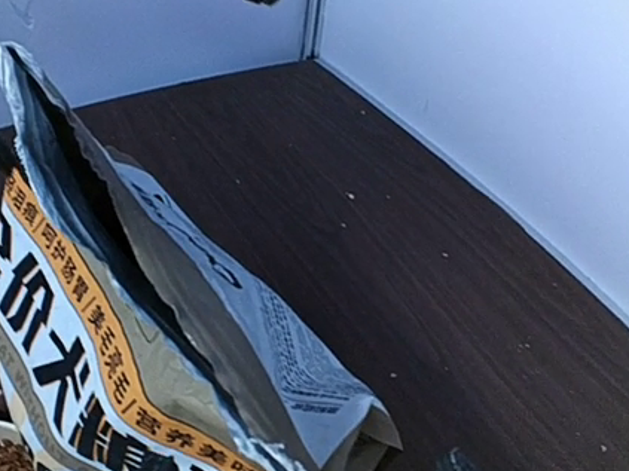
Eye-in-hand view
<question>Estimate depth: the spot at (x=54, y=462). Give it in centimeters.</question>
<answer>20.1 cm.</answer>
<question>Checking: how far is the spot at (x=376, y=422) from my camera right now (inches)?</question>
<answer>7.5 in.</answer>
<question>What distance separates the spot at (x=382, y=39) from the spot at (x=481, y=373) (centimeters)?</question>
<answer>55.7 cm.</answer>
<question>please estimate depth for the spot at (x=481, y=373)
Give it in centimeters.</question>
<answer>46.1 cm.</answer>
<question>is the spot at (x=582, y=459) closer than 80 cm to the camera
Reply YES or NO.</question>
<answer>YES.</answer>
